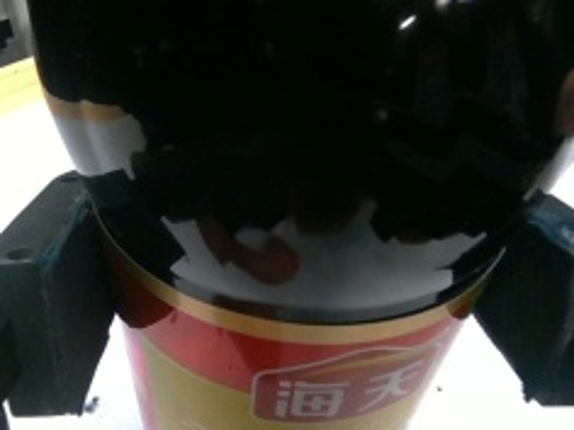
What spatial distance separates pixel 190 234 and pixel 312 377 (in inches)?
1.16

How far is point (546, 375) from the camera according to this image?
86 millimetres

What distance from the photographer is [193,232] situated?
0.064m

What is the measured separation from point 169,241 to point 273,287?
0.015 m

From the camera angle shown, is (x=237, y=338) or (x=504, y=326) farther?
(x=504, y=326)

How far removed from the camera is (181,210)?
63 mm

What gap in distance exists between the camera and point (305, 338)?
72 mm

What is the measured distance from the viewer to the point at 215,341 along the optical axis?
7.5cm

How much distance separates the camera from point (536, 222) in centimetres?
8.8

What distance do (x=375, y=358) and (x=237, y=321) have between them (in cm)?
2.2

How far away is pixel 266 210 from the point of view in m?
0.060

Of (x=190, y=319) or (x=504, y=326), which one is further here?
(x=504, y=326)

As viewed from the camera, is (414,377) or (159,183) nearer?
(159,183)

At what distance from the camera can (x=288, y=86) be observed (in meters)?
0.052

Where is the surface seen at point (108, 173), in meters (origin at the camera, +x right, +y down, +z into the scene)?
(-0.023, -0.005, 0.066)

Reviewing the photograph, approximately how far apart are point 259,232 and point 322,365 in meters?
0.026

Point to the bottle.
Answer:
(327, 127)

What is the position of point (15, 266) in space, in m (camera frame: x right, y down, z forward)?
(-0.038, 0.007, 0.071)
